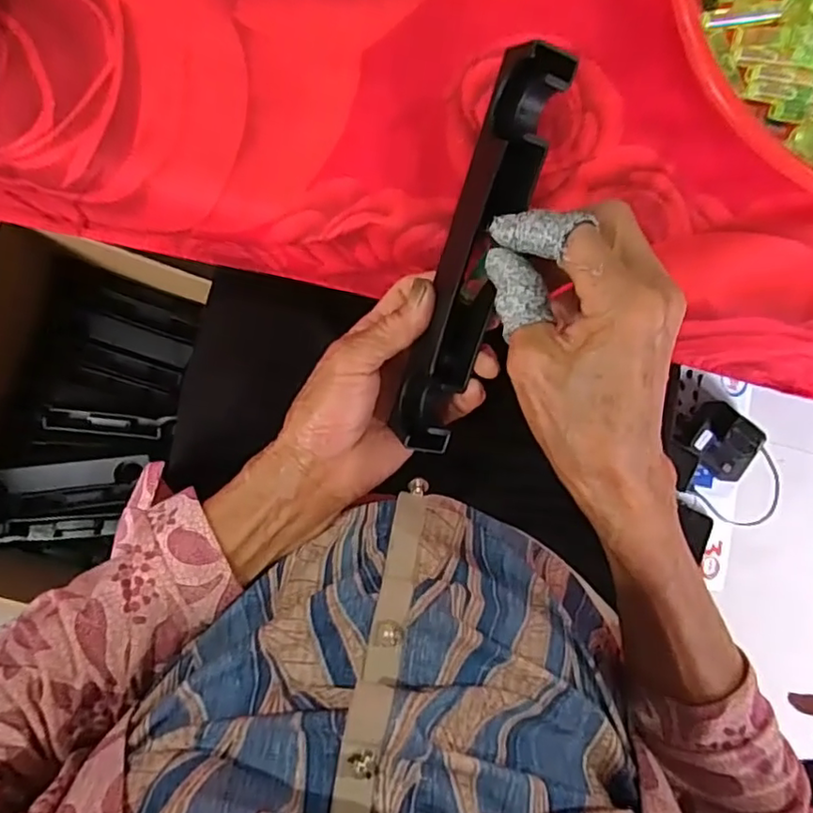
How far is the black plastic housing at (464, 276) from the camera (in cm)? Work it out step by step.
Edge pixels: (546, 43), (410, 447)
Physical span: about 21.3 cm
Span in pixels = sqrt((546 - 410)^2 + (447 - 43)^2) = 426 px
Focal length: about 610 px
Distance = focal length * physical span / span in pixels = 610 * 21.3 / 426 = 30.5 cm
